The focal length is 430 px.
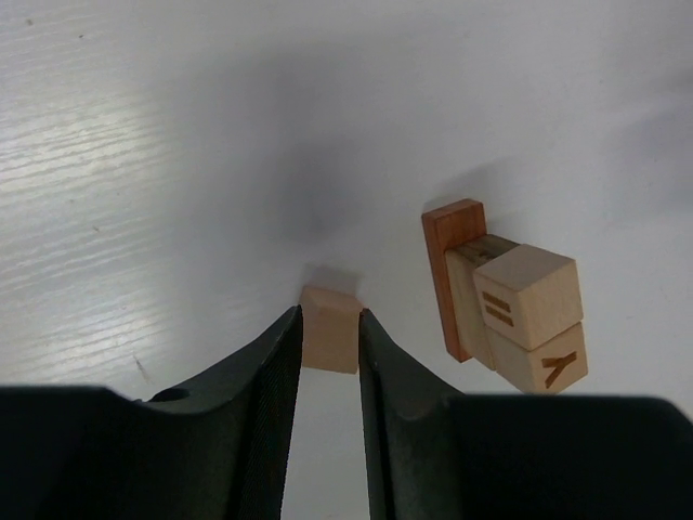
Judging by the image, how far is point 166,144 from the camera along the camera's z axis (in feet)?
0.57

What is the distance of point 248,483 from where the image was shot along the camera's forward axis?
7.5cm

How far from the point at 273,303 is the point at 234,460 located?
5.76 inches

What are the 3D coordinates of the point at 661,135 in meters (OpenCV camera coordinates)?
(0.200, -0.080, 0.265)

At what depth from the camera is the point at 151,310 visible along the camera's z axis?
0.631 ft

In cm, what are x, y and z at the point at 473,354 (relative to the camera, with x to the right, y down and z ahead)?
(6.9, 4.9, 22.7)

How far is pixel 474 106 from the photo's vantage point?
0.711 ft

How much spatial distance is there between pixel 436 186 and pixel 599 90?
114 millimetres

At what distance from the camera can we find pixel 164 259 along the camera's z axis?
188 mm

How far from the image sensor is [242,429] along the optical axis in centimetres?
7.0

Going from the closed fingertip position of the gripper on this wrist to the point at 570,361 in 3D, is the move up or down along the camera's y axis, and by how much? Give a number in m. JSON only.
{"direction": "down", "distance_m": 0.026}

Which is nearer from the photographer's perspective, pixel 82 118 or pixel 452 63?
pixel 82 118

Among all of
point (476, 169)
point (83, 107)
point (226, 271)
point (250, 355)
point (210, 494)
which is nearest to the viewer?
point (210, 494)

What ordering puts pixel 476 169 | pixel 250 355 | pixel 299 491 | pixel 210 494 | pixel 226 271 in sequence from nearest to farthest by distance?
pixel 210 494 < pixel 250 355 < pixel 226 271 < pixel 476 169 < pixel 299 491

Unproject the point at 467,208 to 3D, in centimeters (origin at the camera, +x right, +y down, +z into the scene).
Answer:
(6.3, -2.8, 21.7)

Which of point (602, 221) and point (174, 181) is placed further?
point (602, 221)

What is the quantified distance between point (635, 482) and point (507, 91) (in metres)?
0.23

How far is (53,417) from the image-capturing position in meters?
0.03

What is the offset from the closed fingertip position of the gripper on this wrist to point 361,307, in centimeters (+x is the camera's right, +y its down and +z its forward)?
(1.4, 0.4, 5.7)

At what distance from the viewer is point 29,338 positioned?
0.18 meters

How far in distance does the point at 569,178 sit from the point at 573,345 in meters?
0.12

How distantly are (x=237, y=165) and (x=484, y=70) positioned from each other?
132 mm

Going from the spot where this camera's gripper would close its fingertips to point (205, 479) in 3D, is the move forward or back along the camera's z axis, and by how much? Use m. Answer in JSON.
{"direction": "back", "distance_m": 0.091}

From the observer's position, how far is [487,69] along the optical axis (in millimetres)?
213

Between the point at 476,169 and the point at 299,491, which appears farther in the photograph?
the point at 299,491

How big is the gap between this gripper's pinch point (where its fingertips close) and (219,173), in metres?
0.08

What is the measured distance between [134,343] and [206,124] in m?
0.10
